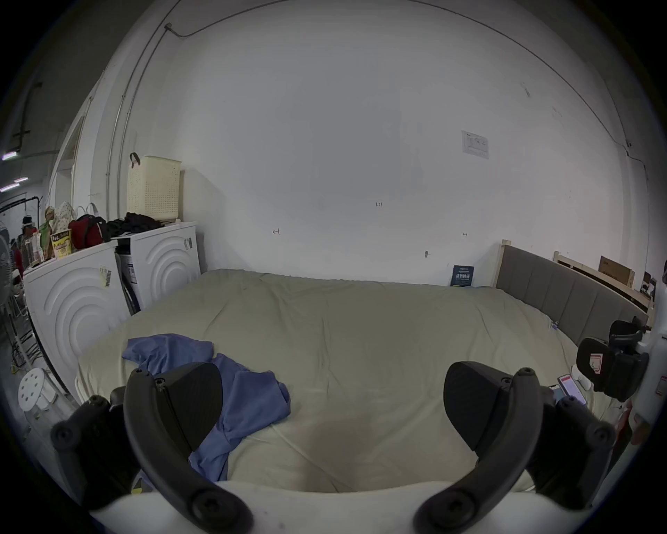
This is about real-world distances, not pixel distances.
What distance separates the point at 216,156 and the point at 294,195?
27.70 inches

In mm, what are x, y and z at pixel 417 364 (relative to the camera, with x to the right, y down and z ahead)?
(247, 285, 506)

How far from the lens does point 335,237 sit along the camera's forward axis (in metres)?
1.218

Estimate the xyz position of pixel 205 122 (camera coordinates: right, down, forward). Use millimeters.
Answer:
(-1004, -1135, 1046)

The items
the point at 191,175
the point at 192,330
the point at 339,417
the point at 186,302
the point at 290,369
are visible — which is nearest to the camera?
the point at 339,417

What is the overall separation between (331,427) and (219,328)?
517 mm

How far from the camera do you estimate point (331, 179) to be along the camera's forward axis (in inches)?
44.27

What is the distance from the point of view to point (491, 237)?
3.616 ft

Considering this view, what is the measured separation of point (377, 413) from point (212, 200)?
1.552m

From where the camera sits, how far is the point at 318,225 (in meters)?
1.208

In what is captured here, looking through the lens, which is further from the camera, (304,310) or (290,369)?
(304,310)

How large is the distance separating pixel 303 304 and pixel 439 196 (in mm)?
1036

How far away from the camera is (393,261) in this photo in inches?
48.19

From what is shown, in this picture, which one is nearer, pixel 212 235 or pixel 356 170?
pixel 356 170

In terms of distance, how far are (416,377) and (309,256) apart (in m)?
0.969

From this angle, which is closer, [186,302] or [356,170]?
[186,302]

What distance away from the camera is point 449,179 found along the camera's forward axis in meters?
1.043

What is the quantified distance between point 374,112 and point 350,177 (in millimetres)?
476

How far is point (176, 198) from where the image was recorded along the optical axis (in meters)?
1.140

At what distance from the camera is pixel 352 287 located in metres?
1.070

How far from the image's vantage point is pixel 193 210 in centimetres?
126.0

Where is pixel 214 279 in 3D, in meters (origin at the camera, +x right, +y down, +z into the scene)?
(-0.710, 0.071, 1.044)

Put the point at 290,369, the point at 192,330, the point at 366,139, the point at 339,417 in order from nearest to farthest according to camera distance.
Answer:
1. the point at 339,417
2. the point at 290,369
3. the point at 192,330
4. the point at 366,139
